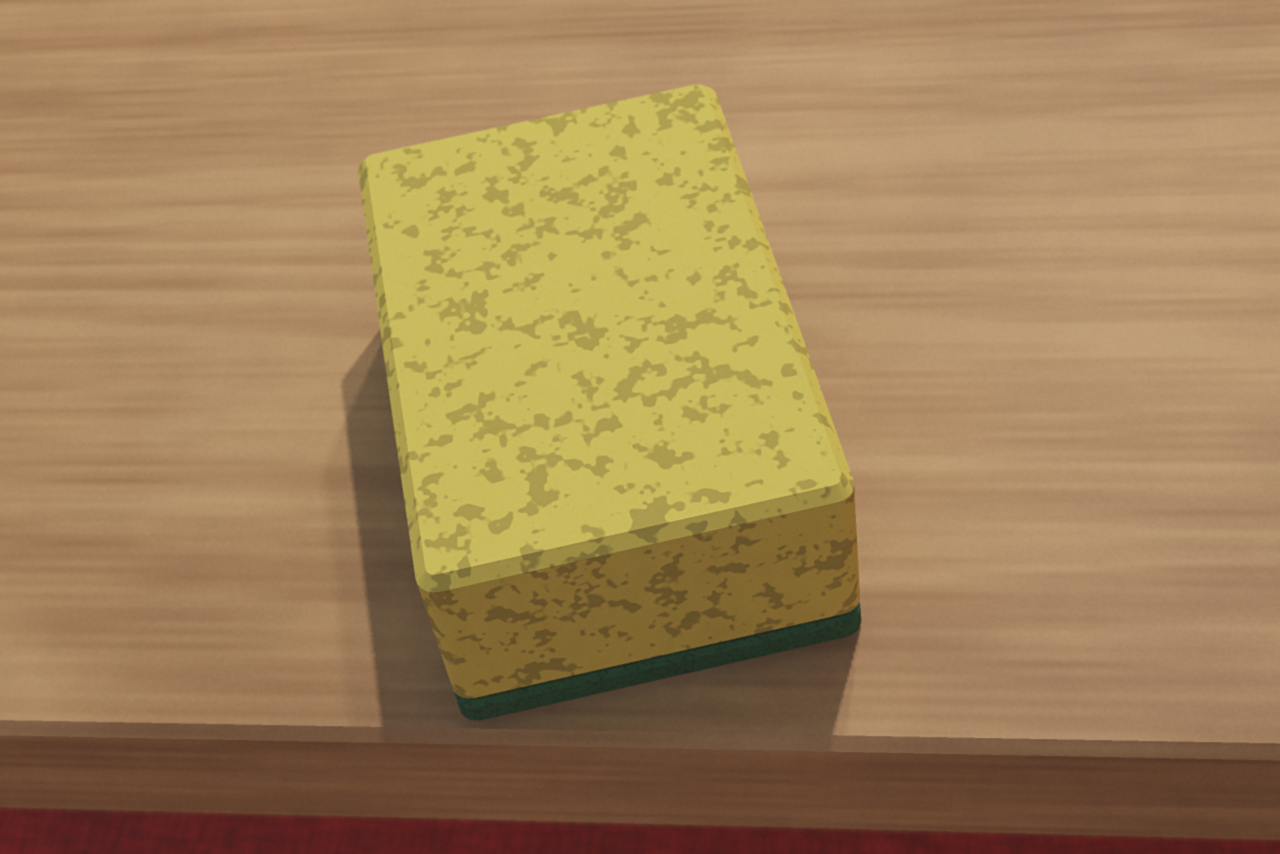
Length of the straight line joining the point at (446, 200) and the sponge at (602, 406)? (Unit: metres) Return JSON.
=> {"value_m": 0.064}
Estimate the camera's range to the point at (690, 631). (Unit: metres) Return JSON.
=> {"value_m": 0.327}
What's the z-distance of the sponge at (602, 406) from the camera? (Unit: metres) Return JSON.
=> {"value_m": 0.326}
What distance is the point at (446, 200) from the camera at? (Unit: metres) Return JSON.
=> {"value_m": 0.366}
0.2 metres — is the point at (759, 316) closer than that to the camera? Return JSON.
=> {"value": false}
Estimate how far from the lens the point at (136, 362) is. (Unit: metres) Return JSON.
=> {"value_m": 0.405}
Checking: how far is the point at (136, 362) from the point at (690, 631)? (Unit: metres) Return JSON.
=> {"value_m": 0.147}
